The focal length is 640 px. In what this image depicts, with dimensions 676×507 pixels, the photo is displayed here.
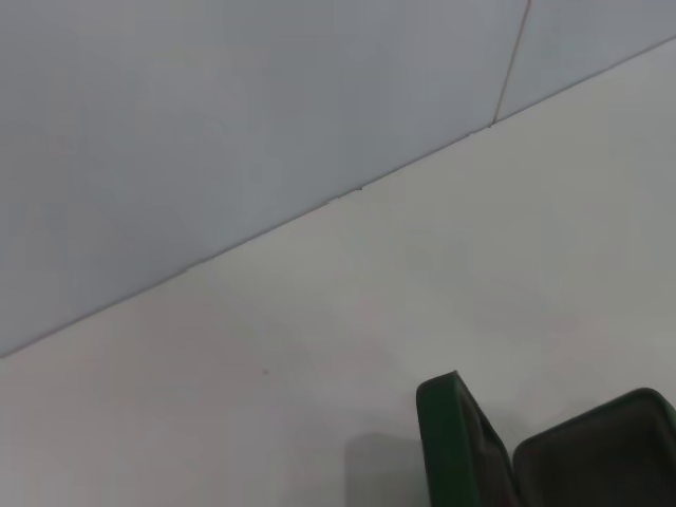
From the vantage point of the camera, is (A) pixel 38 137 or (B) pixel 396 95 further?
(B) pixel 396 95

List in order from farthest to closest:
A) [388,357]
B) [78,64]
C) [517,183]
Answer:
1. [517,183]
2. [388,357]
3. [78,64]

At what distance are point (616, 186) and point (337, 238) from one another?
19.3cm

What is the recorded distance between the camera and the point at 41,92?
225mm

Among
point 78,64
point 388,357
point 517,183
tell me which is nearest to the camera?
point 78,64

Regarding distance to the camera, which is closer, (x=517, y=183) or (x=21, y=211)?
(x=21, y=211)

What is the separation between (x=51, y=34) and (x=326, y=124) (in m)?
0.147

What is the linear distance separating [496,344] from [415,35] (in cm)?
16.4

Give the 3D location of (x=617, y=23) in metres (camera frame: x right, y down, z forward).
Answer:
(0.211, -0.172, 0.479)

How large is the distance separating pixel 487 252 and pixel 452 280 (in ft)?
0.107

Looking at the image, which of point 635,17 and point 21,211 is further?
point 635,17

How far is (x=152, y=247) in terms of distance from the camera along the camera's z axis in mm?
302

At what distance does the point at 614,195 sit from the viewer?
41.2 centimetres

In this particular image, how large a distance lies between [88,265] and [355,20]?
0.541 ft

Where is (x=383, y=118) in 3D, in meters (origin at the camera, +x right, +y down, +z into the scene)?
(0.030, -0.077, 0.361)

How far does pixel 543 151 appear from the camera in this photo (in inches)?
17.48

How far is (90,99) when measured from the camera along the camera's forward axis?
23.8cm

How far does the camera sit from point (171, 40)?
0.809 ft

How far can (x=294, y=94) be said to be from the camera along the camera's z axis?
0.997 ft

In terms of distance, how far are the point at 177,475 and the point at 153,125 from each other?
0.140 metres

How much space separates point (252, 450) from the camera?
0.864 ft

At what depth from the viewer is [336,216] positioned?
37.7cm

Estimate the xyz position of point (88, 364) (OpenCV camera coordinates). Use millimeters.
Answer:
(-108, 48, 288)
